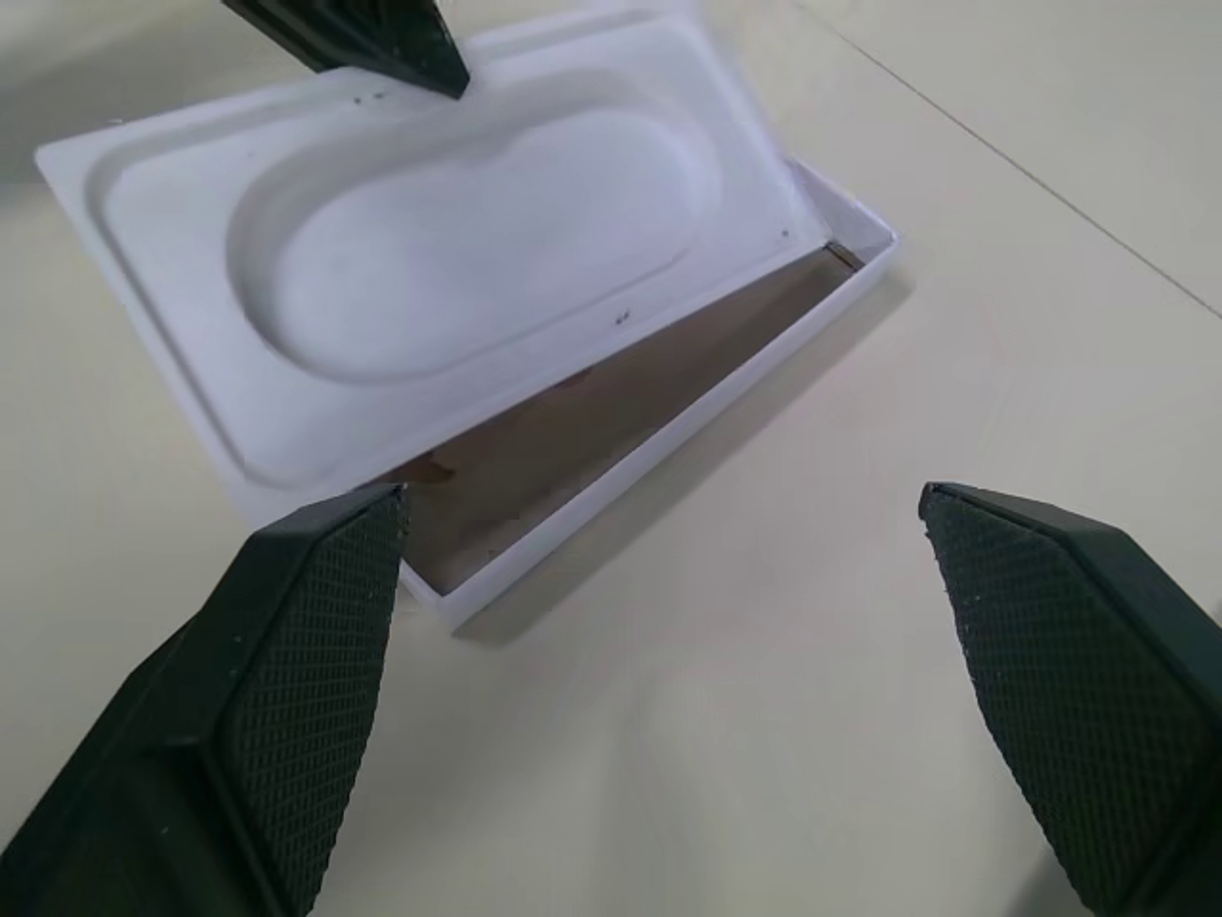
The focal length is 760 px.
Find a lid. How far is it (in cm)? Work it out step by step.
Position in the image: (358, 262)
Opposite edges: (371, 75), (535, 392)
Span in the image = √((535 - 371)² + (392 - 75)²) = 357 px
Physical span ≈ 7.4 cm
Distance from the camera = focal length · physical span / span in the image = 760 · 7.4 / 357 = 15.8 cm
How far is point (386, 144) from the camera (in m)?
0.156
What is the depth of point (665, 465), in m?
0.185
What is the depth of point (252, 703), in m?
0.061
